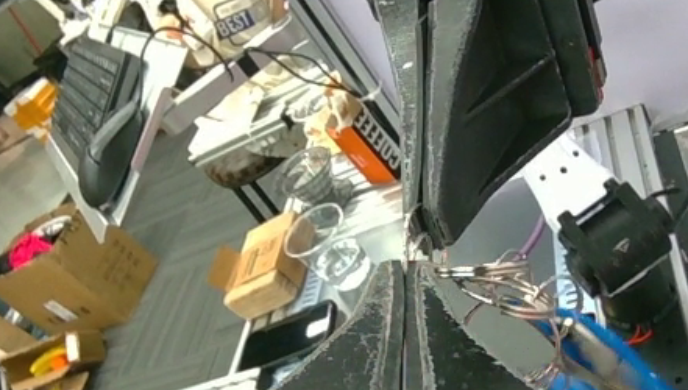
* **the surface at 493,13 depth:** 21.7 centimeters
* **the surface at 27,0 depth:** 481.5 centimeters
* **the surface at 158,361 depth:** 260.5 centimeters
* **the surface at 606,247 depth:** 52.3 centimeters
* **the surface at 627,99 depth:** 81.7 centimeters
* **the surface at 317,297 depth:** 91.9 centimeters
